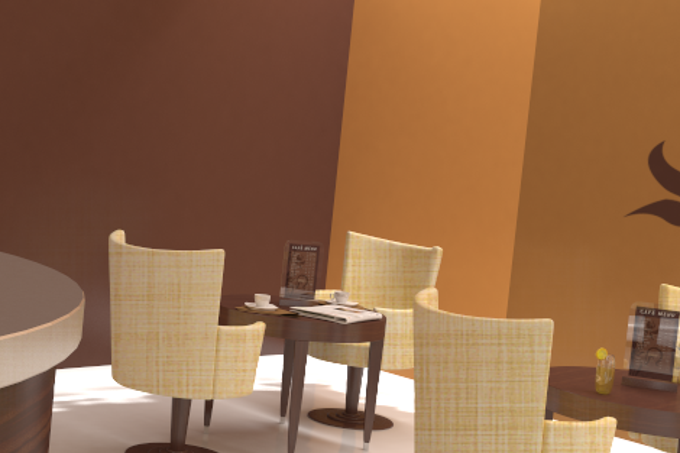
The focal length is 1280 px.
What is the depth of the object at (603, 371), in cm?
481.9
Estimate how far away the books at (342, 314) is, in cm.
623.2
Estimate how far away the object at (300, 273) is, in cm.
646.9
